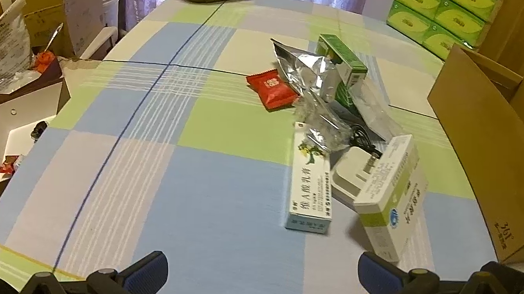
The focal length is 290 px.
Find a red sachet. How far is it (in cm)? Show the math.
Pixel: (272, 88)
Opposite edges: (259, 98), (283, 80)
Apparent span = √((283 - 259)² + (98 - 80)²) = 30 px
True span ≈ 4.1 cm
Depth = focal length × true span / apparent span = 290 × 4.1 / 30 = 39.6 cm
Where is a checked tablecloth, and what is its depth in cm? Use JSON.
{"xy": [191, 188], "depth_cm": 28.2}
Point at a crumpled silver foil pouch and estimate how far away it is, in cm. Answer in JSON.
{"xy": [309, 70], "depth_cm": 38.4}
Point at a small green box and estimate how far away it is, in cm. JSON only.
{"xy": [343, 59], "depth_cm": 39.0}
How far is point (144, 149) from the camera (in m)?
0.303
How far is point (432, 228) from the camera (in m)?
0.290
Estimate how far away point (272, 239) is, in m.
0.261
